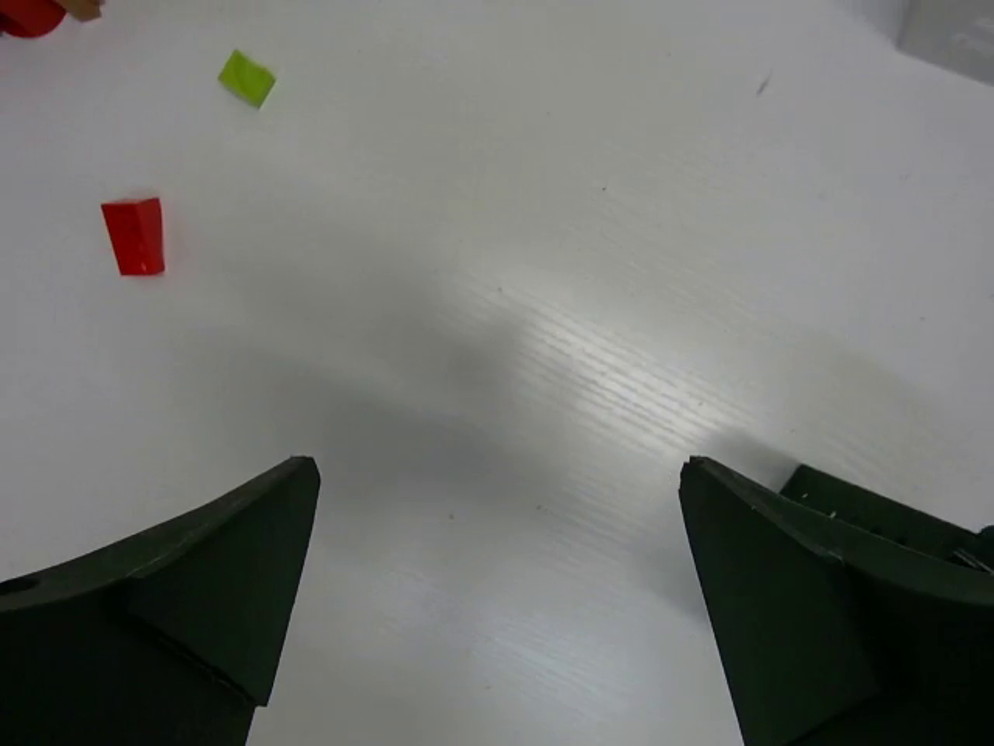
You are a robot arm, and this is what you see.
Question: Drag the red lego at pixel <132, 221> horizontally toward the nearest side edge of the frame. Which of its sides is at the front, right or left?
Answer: left

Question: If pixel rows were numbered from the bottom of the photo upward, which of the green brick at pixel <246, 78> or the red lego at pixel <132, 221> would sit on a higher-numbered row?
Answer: the green brick

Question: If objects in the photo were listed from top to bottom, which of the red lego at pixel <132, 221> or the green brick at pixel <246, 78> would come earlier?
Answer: the green brick

